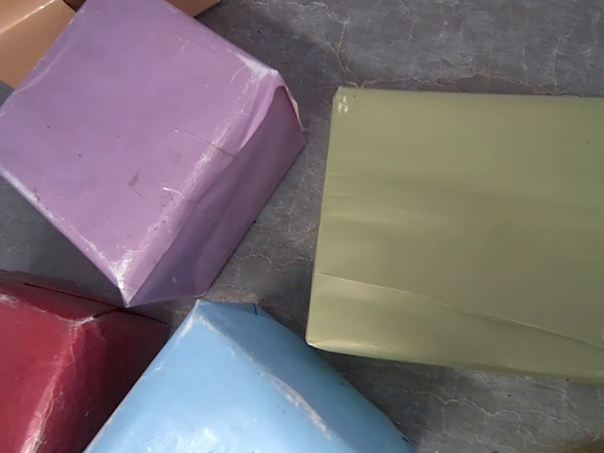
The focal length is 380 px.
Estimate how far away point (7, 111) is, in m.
0.219
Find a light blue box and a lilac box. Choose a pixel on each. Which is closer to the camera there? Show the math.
Light blue box: pixel (238, 394), depth ≈ 17.3 cm
Lilac box: pixel (147, 139), depth ≈ 20.2 cm
Comparison: 17.3 < 20.2
Closer to the camera: light blue box
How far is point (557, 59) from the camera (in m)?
0.263
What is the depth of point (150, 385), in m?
0.181
